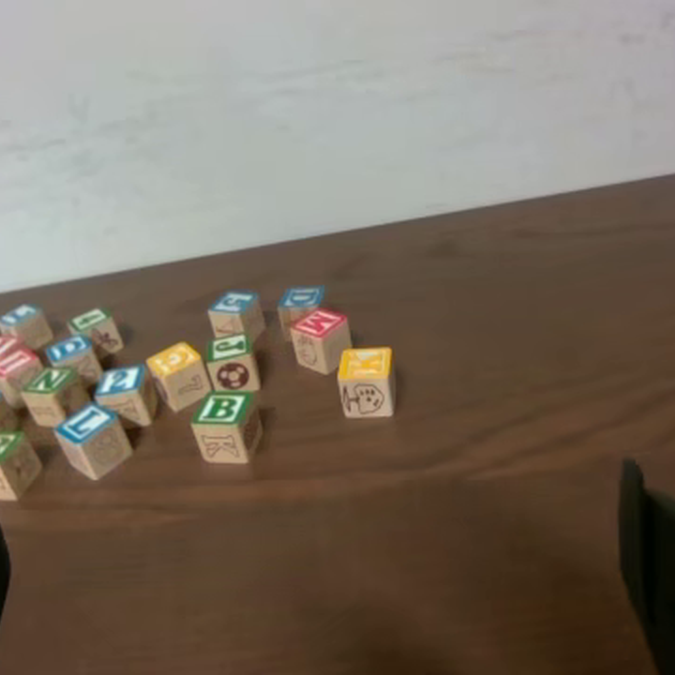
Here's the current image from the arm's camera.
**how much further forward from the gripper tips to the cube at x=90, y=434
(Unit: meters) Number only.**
0.230

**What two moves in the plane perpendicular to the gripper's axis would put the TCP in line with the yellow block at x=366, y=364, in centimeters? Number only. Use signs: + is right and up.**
[3.8, -9.7]

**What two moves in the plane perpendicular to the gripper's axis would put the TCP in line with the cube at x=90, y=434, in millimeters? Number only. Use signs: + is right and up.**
[-125, -131]

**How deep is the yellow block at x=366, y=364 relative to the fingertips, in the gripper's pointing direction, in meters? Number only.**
0.254

